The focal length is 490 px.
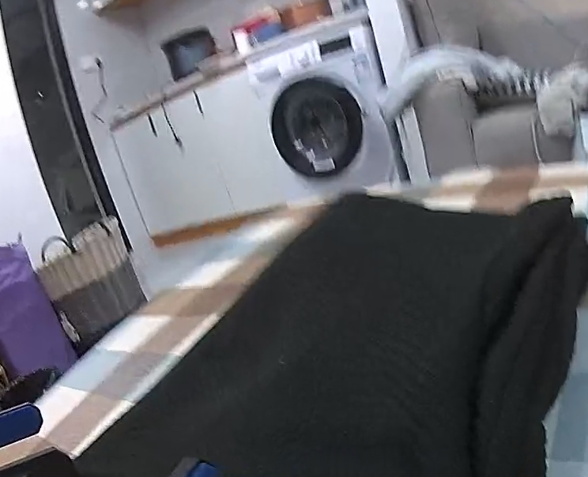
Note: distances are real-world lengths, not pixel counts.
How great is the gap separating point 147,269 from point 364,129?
1.65m

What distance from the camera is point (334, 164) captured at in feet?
7.31

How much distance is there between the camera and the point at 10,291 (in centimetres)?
151.6

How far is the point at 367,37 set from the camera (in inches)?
78.82

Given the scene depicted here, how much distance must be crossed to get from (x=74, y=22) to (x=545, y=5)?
9.593ft

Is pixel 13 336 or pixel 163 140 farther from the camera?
pixel 163 140

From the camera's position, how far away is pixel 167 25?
324.9 centimetres

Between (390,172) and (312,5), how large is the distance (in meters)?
0.95

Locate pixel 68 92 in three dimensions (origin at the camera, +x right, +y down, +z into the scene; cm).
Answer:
(-157.0, -103.4, 295.1)

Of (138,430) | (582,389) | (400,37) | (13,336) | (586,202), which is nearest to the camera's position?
(582,389)

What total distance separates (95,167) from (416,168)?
7.199 feet

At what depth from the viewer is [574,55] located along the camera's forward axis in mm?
2060

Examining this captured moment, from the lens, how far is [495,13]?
2202mm

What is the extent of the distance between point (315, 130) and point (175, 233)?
1.35 m

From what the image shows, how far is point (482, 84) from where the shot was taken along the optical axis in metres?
1.76

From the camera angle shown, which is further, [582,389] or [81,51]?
[81,51]

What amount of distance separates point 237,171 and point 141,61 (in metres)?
1.44

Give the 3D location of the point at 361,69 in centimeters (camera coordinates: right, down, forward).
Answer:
(25.9, -75.7, 205.0)

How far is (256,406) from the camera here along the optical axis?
0.796 ft

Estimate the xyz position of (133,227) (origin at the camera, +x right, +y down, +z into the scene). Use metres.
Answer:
(-1.147, -0.114, 3.334)

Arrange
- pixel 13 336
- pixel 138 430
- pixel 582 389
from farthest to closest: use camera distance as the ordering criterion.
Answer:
pixel 13 336
pixel 138 430
pixel 582 389

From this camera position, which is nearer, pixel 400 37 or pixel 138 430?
pixel 138 430

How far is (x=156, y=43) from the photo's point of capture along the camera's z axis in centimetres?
335.7
